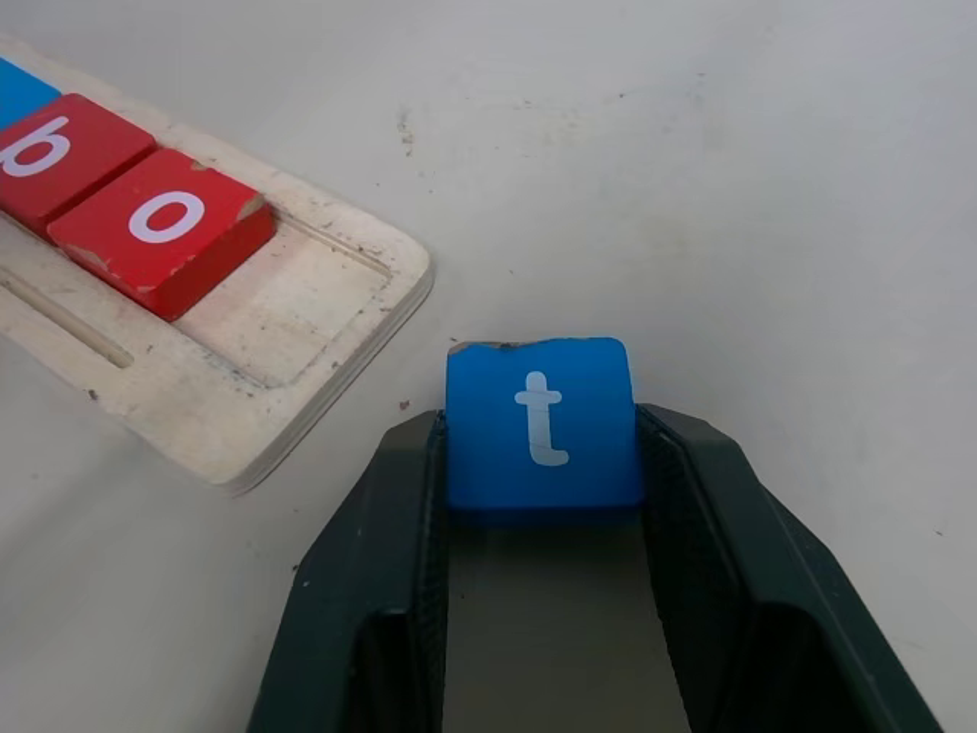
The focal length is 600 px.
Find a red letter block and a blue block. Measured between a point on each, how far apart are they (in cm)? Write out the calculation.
Red letter block: at (171, 228), depth ≈ 11.7 cm
Blue block: at (541, 413), depth ≈ 9.3 cm
Gap across the image ≈ 7.8 cm
Depth gap = 11.7 - 9.3 = 2.4 cm
Straight-line distance = √(gap across the image² + depth gap²) = √(7.8² + 2.4²) = 8.2 cm
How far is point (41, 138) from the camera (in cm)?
13.1
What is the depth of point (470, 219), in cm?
12.8
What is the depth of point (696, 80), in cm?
15.3
